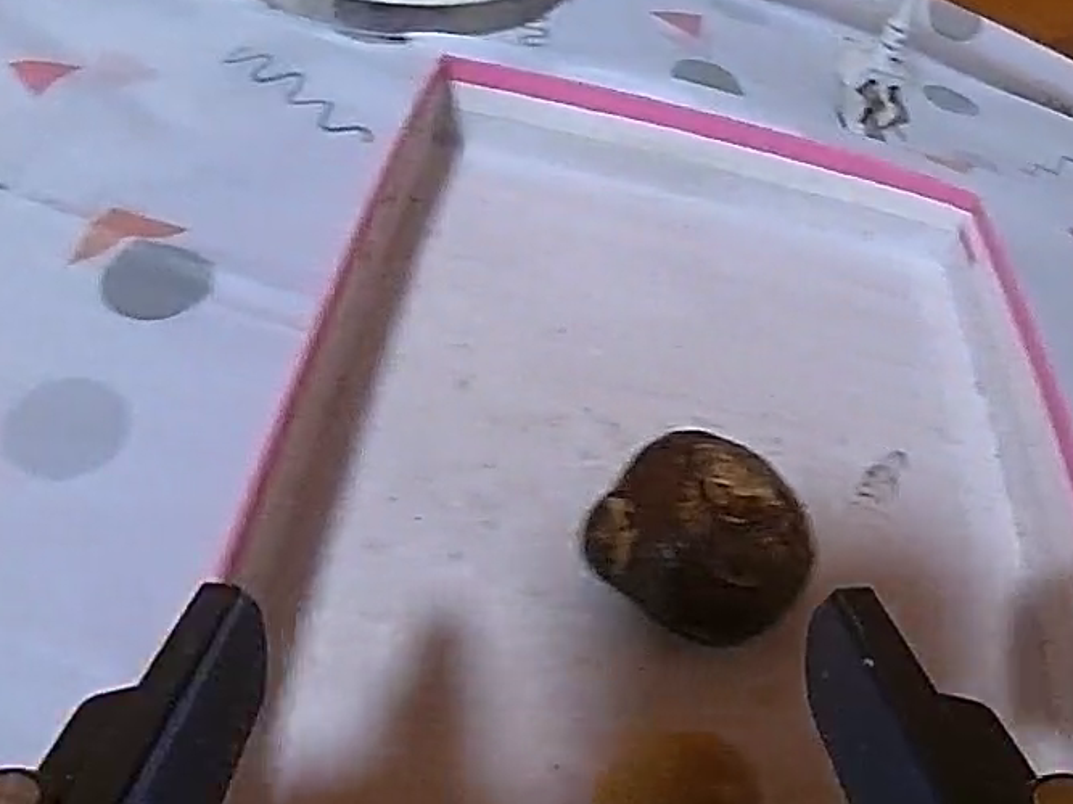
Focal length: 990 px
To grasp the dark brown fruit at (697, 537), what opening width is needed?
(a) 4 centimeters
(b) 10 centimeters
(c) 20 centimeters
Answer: (a)
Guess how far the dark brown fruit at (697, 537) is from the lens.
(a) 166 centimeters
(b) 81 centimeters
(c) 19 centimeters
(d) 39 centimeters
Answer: (c)
